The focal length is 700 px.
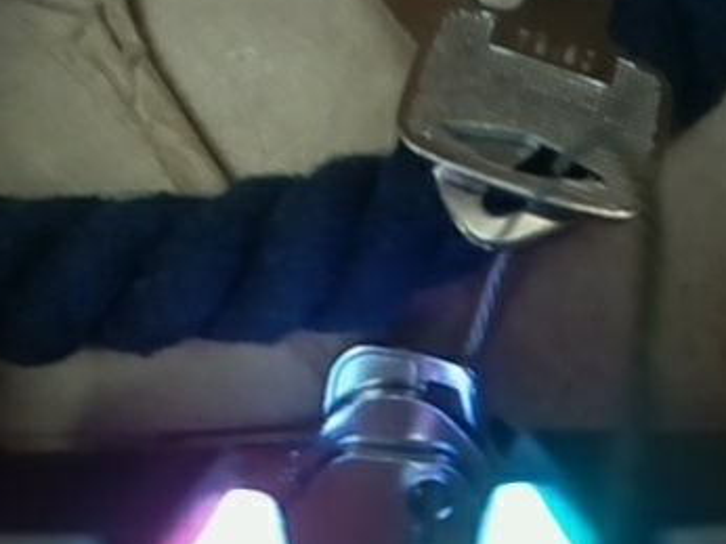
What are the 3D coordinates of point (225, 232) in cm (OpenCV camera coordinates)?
(-1.3, -0.4, 6.6)

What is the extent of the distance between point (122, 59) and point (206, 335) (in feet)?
0.113

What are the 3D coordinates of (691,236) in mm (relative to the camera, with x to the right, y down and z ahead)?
(41, -4, 85)

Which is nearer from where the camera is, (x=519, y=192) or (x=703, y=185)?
(x=519, y=192)

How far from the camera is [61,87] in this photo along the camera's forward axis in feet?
0.254

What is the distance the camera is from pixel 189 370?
81 mm

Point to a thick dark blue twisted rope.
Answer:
[91, 261]

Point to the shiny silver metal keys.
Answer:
(529, 112)

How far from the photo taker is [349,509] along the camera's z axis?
7.5cm

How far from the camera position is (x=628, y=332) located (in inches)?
3.38

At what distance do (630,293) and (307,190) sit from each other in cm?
4.4

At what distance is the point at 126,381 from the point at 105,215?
23 mm

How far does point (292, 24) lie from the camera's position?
80 millimetres

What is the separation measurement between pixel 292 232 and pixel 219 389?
26 mm

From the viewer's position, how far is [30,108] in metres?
0.078

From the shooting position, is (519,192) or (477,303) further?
(477,303)

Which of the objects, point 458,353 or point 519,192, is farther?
point 458,353

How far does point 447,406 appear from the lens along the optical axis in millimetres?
76

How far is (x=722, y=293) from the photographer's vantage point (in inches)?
3.40
